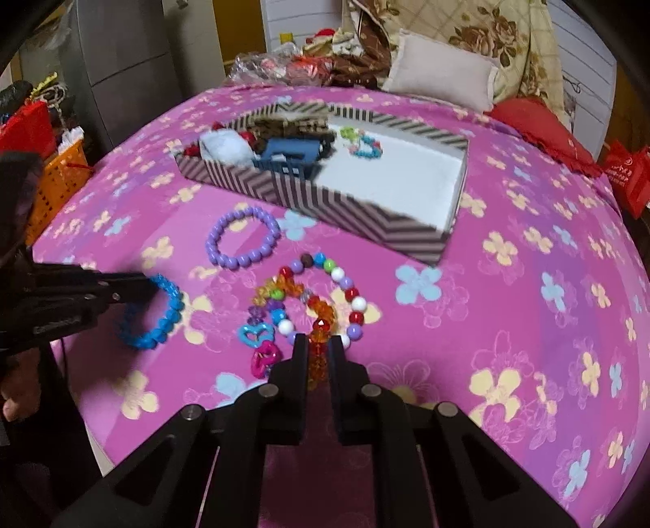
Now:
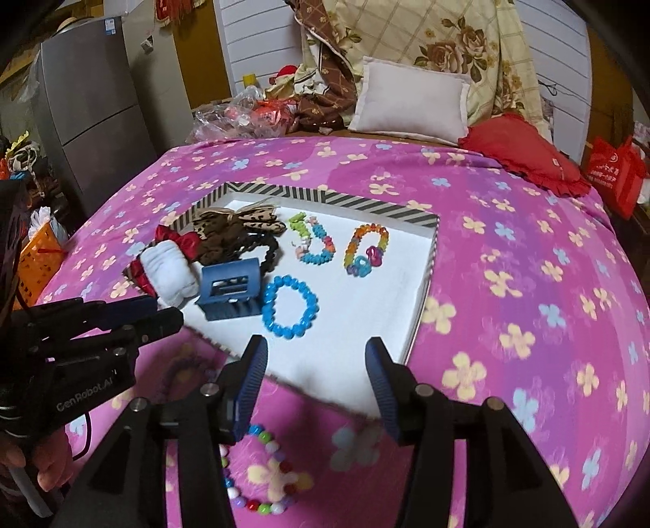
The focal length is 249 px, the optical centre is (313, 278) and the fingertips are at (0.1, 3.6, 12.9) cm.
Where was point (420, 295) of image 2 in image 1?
[457, 187]
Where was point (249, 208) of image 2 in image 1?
[303, 117]
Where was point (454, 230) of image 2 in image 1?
[479, 160]
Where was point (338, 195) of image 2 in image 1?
[384, 115]
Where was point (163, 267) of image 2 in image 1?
[225, 144]
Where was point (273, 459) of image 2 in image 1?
[337, 290]
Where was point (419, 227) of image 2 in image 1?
[452, 149]
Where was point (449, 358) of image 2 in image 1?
[486, 232]
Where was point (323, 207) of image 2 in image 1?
[369, 126]
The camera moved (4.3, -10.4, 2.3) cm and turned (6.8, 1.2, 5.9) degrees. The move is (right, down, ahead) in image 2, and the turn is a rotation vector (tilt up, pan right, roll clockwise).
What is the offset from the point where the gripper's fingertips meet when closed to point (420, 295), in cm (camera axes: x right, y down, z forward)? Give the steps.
Match in image 1: (457, 187)
Lens distortion: too large to triangulate
Estimated depth ≈ 21.7 cm
Right of the camera ≈ 10.0 cm
Down from the camera ≈ 1.7 cm
From the fingertips = (right, down, depth) - fingertips = (10.0, 1.7, 21.7) - (0.1, 3.6, 12.9) = (9.9, -1.9, 8.8) cm
Would the fingertips close on that exact spot? no
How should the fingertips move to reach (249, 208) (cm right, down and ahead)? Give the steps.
Match in image 1: (303, 117)
Lens distortion: too large to triangulate
Estimated depth ≈ 31.6 cm
Right of the camera ≈ -8.5 cm
Down from the camera ≈ -9.3 cm
From the fingertips = (right, down, depth) - fingertips = (-8.5, -9.3, 31.6) - (0.1, 3.6, 12.9) = (-8.6, -12.9, 18.7) cm
Would the fingertips close on that exact spot? no
